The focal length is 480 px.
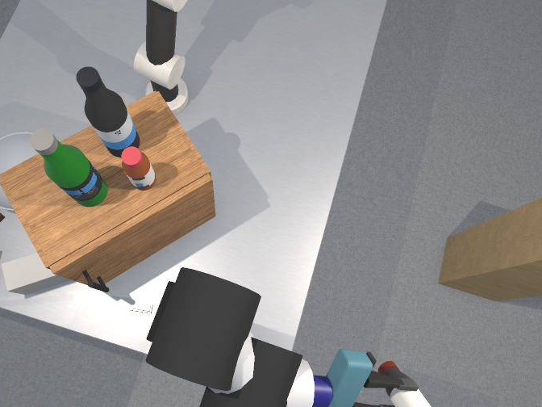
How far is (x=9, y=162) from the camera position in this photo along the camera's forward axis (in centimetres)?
111.0

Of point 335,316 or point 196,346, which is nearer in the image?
point 196,346

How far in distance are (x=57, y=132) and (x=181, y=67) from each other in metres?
0.355

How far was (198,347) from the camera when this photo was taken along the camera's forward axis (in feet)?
1.700

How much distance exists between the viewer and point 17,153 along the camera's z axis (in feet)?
3.654

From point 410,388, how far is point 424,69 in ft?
6.221

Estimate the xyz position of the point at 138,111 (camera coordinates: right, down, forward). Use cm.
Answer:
(-24.4, -16.9, 87.7)

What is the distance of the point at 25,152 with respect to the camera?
3.667 feet

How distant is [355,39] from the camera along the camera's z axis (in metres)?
1.293

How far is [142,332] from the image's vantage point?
105.4 cm

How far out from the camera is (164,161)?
0.857 meters

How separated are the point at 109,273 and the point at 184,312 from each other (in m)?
0.539

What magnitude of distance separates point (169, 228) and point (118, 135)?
27.7 centimetres

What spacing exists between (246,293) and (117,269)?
562 mm

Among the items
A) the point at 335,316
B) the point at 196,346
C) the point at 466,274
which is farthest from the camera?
the point at 335,316

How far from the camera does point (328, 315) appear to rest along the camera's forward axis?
1.945 m

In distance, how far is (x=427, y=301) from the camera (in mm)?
1996

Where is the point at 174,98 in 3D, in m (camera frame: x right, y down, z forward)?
(-0.234, -0.255, 1.160)

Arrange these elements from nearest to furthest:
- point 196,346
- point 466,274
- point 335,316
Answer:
point 196,346, point 466,274, point 335,316

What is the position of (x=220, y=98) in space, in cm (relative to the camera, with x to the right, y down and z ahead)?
(-12.8, -26.6, 121.5)

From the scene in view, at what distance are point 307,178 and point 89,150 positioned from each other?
529mm

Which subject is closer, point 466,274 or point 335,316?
point 466,274
